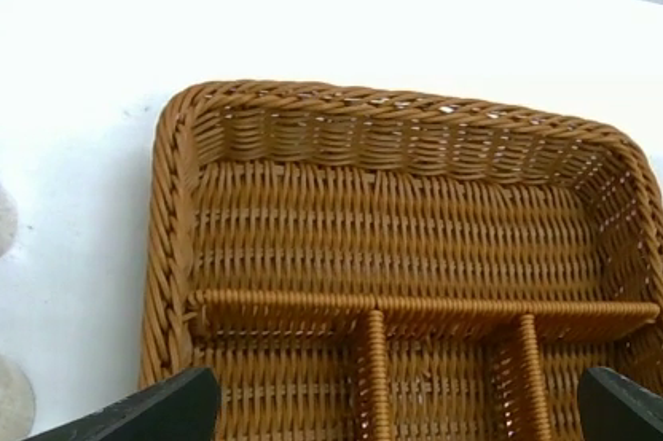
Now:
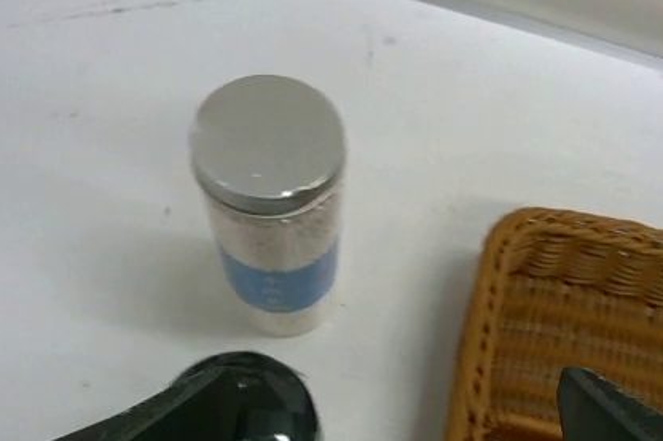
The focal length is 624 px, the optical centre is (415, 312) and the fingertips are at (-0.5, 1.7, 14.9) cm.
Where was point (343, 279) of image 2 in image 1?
[19, 199]
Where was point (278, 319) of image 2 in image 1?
out of view
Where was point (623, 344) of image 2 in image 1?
[347, 214]
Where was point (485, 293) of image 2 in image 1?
[166, 177]
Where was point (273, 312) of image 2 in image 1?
out of view
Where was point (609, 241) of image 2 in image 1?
[297, 105]
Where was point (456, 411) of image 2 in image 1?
[150, 301]
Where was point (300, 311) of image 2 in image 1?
out of view
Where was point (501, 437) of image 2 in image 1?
[225, 326]
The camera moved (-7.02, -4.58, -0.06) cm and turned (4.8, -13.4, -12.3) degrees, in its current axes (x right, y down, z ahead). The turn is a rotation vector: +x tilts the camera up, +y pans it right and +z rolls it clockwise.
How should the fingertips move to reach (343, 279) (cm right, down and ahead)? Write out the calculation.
Match in image 1: (19, 199)
Lens distortion: small
With the camera's turn undone = (19, 199) rotated by (-4.8, 13.4, 12.3) degrees = (226, 203)
Disparity in x = 226 - 343 = -117 px
Pixels from centre = 226 - 415 = -189 px
Depth = (focal length * move right - pixels from centre * move ahead) / disparity = (624 * (-7.02) - (-189) * (-0.06)) / (-117) = (-4380.48 - 11.34) / (-117) = -4391.82 / (-117) = 37.5 cm
Right of the camera = (x - centre x) * depth / focal length = (343 - 415) * 37.5 / 624 = -4.3 cm
Down from the camera = (y - centre y) * depth / focal length = (279 - 312) * 37.5 / 624 = -2.0 cm
Offset = (right, down, depth) - fingertips = (-4.3, -2.0, 37.5) - (-0.5, 1.7, 14.9) = (-3.8, -3.7, 22.6) cm
Between the fingers? no
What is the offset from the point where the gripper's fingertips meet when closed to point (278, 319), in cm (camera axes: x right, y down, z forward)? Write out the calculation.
Match in image 1: out of view, so can't triangulate
Depth by eye ≈ 33.3 cm
Right of the camera = (x - centre x) * depth / focal length = (278 - 415) * 33.3 / 624 = -7.3 cm
Down from the camera = (y - centre y) * depth / focal length = (319 - 312) * 33.3 / 624 = 0.4 cm
Offset = (right, down, depth) - fingertips = (-7.3, 0.4, 33.3) - (-0.5, 1.7, 14.9) = (-6.8, -1.3, 18.4) cm
Between the fingers? no
